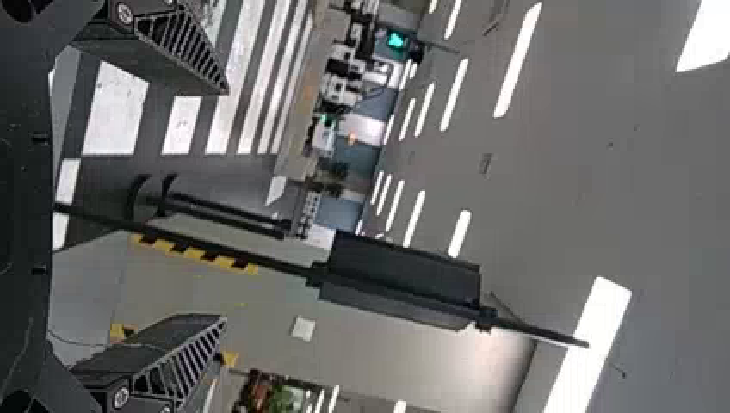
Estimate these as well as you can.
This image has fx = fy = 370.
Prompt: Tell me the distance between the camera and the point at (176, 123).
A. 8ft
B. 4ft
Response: A

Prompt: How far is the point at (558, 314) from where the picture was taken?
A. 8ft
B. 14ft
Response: A

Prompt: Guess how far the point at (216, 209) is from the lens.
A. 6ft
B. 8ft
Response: B

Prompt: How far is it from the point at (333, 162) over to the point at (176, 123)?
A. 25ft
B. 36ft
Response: B

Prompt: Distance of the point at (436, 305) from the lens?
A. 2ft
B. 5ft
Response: B

